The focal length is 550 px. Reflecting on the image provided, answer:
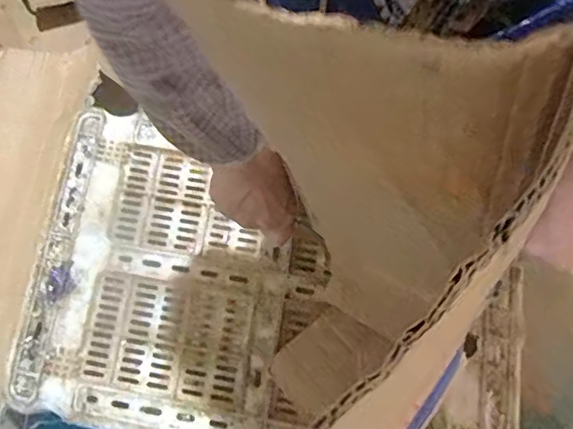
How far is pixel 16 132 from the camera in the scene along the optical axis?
3.345ft

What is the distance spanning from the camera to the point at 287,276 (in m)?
0.668

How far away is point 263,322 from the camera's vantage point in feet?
2.141

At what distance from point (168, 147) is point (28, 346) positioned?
29.5cm

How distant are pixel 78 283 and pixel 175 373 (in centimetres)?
15.8

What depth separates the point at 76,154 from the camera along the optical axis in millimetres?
665

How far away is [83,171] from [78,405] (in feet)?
0.914

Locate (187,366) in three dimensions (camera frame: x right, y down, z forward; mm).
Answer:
(-117, 177, 633)

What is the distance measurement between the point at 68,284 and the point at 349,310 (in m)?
0.334

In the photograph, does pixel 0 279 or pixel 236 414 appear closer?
pixel 236 414

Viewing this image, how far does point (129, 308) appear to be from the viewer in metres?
0.643

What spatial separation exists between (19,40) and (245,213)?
860mm

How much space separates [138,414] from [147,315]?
11.1 centimetres

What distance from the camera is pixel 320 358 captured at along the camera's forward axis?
64.7 centimetres

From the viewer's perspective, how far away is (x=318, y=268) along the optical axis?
2.222ft

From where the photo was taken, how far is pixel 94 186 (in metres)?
0.663

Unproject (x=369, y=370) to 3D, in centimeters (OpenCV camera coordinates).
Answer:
(9.0, 17.5, 64.6)

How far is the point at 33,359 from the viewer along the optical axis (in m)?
0.607

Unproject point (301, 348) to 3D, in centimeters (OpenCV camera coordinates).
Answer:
(1.4, 15.4, 64.8)

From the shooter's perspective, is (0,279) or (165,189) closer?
(165,189)
